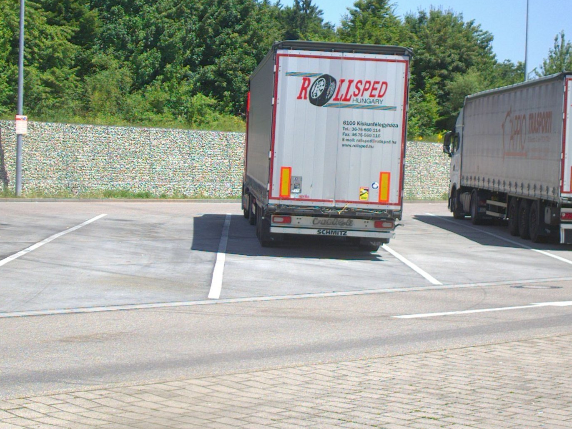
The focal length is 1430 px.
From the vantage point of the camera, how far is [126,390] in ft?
30.1

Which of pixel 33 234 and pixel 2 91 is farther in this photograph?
pixel 2 91

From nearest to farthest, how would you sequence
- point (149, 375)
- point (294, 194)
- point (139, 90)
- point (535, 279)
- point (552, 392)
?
point (552, 392) → point (149, 375) → point (535, 279) → point (294, 194) → point (139, 90)

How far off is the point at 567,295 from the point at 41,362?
1055 centimetres

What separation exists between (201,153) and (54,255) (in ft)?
98.9

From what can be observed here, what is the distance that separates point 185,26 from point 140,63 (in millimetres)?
2603

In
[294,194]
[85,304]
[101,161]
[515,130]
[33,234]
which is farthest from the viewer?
[101,161]

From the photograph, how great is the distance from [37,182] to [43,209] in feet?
26.8

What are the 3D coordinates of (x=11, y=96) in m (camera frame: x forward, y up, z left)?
(50.96, 4.20, 9.82)

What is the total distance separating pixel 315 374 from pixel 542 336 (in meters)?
4.78

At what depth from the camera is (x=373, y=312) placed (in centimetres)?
1727

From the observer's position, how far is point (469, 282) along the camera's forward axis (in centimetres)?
2316

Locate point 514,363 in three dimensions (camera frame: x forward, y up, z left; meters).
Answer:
(11.38, -1.17, -1.81)

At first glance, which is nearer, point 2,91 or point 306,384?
point 306,384

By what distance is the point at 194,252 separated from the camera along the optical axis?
26792 millimetres

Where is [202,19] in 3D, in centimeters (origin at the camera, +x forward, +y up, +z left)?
(5889, 798, 344)

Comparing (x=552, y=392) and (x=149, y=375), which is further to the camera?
(x=149, y=375)

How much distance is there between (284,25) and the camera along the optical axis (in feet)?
208

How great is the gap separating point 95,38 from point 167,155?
6.01 meters

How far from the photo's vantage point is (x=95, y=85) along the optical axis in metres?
54.3

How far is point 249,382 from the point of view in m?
9.84

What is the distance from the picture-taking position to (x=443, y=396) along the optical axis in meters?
9.63

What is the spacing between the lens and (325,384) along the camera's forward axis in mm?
9988
